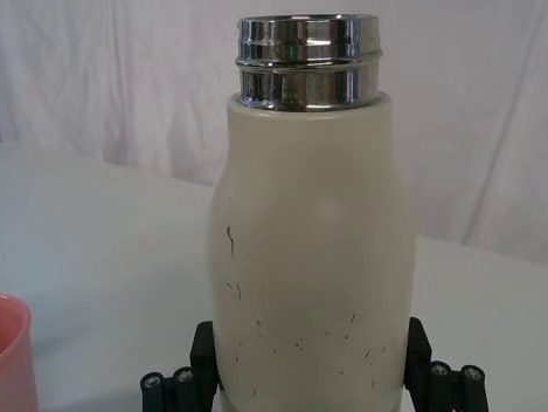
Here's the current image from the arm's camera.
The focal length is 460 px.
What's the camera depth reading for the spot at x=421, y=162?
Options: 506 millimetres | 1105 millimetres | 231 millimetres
506 millimetres
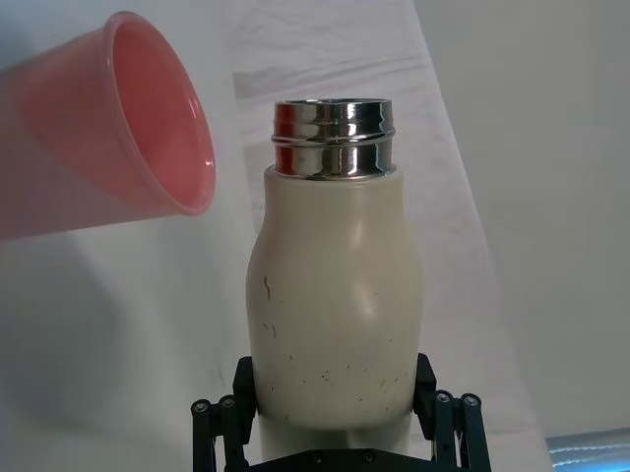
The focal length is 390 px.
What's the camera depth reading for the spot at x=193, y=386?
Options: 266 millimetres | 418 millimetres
266 millimetres
